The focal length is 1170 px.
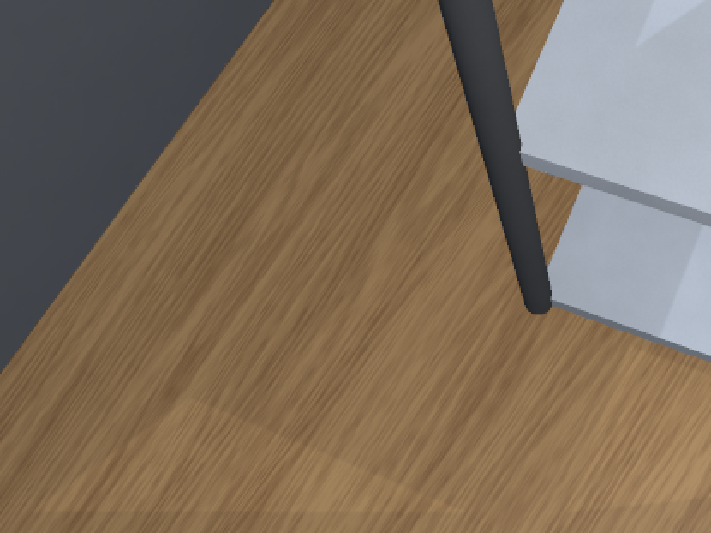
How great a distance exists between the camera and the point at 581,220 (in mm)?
564

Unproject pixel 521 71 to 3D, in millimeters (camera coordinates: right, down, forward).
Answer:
(87, -101, 609)

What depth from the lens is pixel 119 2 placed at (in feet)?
2.873

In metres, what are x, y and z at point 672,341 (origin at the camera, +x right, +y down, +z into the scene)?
(0.147, 0.035, 0.535)

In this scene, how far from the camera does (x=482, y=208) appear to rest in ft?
1.933

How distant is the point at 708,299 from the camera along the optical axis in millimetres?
537

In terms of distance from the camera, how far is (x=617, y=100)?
0.397 m

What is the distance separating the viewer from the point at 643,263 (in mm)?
550

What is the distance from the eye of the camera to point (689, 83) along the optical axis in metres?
0.393

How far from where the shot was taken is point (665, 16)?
1.322ft

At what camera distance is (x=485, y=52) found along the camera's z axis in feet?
1.078

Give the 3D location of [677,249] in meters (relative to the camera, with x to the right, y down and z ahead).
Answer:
(0.153, -0.008, 0.548)
